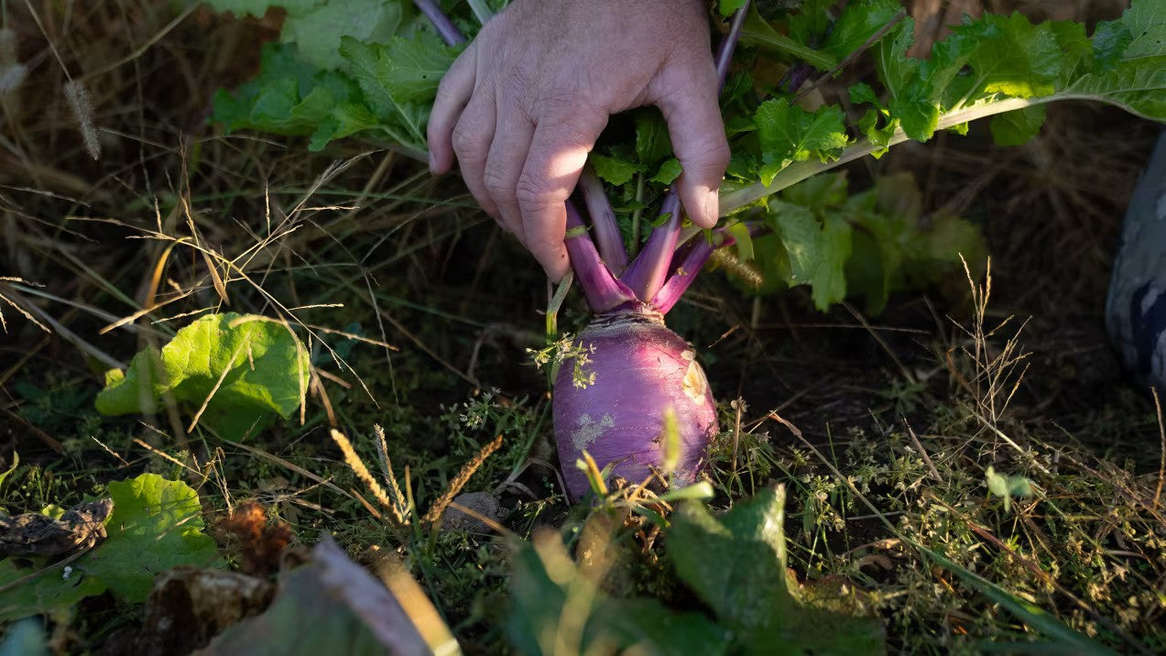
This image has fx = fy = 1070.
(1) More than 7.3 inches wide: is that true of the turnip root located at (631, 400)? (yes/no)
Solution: no
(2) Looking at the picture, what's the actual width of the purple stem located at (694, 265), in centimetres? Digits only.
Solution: 1.8
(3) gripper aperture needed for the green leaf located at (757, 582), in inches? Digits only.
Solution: 3.1
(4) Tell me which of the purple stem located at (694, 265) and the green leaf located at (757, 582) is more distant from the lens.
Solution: purple stem
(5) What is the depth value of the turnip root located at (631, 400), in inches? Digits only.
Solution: 22.4
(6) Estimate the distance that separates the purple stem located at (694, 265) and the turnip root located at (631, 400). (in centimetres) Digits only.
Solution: 10.5
